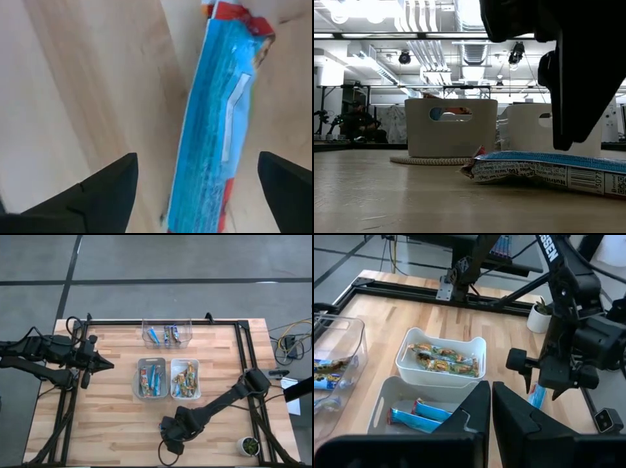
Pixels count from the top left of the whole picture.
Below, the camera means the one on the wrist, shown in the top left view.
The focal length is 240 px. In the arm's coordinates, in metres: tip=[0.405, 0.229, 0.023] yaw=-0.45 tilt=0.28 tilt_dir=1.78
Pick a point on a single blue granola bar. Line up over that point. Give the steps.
Single blue granola bar: pixel (215, 126)
Where the gripper would land: (205, 159)
Error right in the picture ≈ 0.004 m
Error up in the picture ≈ 0.016 m
Picture right, in the arm's axes = (cos(yaw), sin(yaw)) = (cos(-0.45), sin(-0.45)) = (0.900, -0.435)
Picture up, in the arm's axes = (-sin(yaw), cos(yaw)) = (0.435, 0.900)
Move = error right × picture right + error up × picture up = 0.004 × (0.900, -0.435) + 0.016 × (0.435, 0.900) = (0.011, 0.013) m
Target = tip + move = (0.405, 0.229) + (0.011, 0.013) = (0.416, 0.242) m
Distance to move = √(0.011² + 0.013²) = 0.017 m
Already lined up (within 0.02 m)? 0.017 < 0.02, so yes
